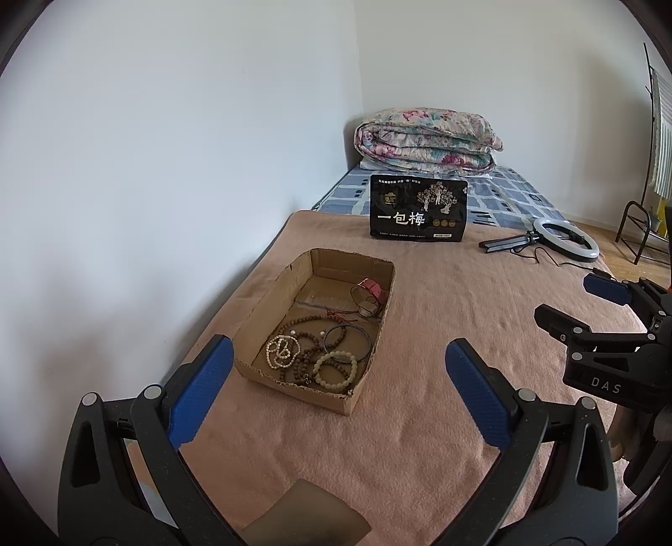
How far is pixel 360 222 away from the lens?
2.272 feet

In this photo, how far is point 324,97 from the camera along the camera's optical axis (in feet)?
2.79

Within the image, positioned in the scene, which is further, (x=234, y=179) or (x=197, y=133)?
(x=234, y=179)

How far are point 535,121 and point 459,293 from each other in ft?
5.37

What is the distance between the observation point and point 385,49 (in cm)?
119.4

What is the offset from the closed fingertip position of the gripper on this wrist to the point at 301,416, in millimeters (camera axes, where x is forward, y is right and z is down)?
(150, -44, 155)

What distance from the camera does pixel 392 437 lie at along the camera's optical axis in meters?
0.25

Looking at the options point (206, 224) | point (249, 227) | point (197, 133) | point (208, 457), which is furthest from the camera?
point (249, 227)

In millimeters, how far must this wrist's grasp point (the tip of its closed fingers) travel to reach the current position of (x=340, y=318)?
280

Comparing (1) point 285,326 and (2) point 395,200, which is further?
(2) point 395,200

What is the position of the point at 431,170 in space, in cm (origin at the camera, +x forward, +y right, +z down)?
(114.8, 46.1, -46.0)

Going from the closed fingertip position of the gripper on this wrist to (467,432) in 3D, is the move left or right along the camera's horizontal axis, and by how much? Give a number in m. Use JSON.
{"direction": "right", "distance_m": 0.158}

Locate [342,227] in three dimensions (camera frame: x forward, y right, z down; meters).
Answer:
(0.678, 0.016, -0.098)

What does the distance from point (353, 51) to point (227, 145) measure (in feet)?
4.21

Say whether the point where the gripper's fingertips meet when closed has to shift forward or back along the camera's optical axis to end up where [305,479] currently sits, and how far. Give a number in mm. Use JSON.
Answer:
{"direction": "forward", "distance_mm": 80}

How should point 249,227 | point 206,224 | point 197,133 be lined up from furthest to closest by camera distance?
point 249,227
point 206,224
point 197,133

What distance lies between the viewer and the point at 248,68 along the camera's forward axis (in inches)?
16.78

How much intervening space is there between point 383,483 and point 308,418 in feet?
0.41

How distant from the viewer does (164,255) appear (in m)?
0.34

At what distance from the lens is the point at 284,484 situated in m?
0.20

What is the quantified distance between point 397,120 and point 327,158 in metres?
0.41

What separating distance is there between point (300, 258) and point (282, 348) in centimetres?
16.8

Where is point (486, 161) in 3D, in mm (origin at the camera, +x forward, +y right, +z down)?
(1052, 743, -509)

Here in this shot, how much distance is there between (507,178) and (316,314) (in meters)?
1.35

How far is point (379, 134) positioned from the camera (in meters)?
1.10

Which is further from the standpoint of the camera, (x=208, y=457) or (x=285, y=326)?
(x=285, y=326)

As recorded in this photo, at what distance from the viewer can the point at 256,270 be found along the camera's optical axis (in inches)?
21.16
